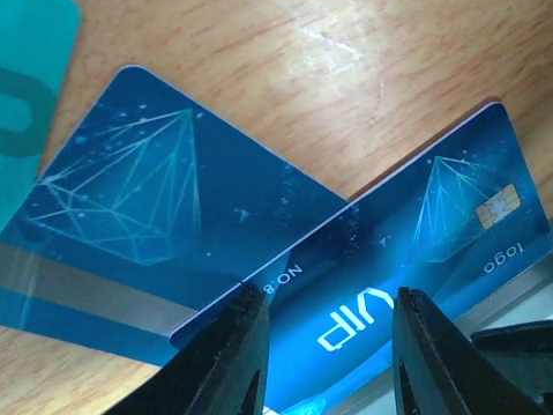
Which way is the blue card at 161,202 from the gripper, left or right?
left
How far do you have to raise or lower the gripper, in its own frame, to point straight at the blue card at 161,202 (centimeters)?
up: 2.9 cm
